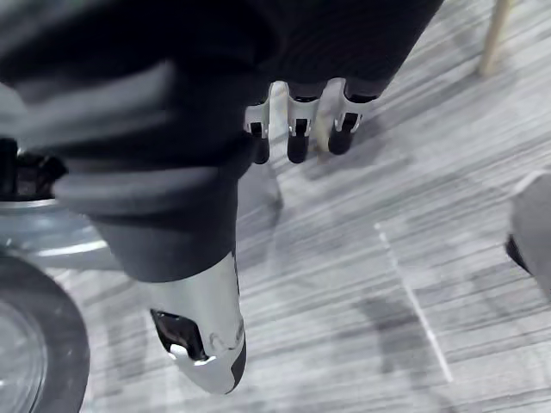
<question>how far the spot at pixel <396, 291> from the spot at pixel <234, 300>
Measure in centimetres. A rough figure will do.</question>
<answer>52</answer>
<question>Give me the range from the camera to the spot at pixel <13, 75>. Measure in centimetres. A rough figure will do.</question>
<answer>4</answer>
<question>Could you estimate how far the spot at pixel <234, 300> is from the camera (centimetres)? A rough figure will do.</question>
<answer>8</answer>
<question>What's the distance from my viewpoint to the spot at pixel <473, 171> (centimetres)? A rough figure will do.</question>
<answer>49</answer>
<question>Tell me: the spot at pixel <396, 291> or the spot at pixel <240, 241>, which is nearer the camera?</question>
<answer>spot at pixel <396, 291></answer>
<question>How far into the scene is the spot at pixel <389, 165>, counting from the camera (centimetres)? A rough figure will do.</question>
<answer>56</answer>
